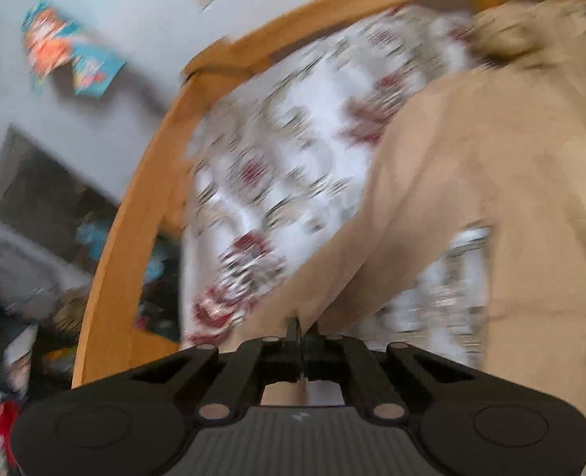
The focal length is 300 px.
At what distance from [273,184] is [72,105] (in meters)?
0.68

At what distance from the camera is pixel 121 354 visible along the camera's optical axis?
8.75 inches

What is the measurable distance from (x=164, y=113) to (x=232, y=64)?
272 millimetres

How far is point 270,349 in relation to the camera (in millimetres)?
99

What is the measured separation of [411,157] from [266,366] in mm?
237

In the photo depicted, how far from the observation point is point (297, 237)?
29.0cm

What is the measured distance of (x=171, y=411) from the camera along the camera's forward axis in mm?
55

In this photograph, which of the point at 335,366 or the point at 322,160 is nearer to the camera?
the point at 335,366

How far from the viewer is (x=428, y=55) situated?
340 millimetres

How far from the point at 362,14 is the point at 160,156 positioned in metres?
0.39

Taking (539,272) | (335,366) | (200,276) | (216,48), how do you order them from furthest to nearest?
(216,48) > (200,276) > (539,272) > (335,366)

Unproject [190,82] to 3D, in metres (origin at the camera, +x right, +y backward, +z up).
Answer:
(-0.176, -0.439, 0.267)

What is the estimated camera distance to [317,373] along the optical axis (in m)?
0.10

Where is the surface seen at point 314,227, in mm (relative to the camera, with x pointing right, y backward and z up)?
(21, -289, 10)

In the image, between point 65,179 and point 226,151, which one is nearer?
point 226,151

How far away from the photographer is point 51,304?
0.97m

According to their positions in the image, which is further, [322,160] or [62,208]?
[62,208]

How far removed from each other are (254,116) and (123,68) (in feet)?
1.43

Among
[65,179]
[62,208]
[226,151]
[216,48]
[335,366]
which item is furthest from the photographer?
[62,208]

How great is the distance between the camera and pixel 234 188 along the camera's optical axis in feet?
1.10

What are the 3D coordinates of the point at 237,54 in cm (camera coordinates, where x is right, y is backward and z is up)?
(-10.0, -44.7, 32.4)

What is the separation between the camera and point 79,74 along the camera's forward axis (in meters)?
0.38

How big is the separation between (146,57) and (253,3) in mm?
257
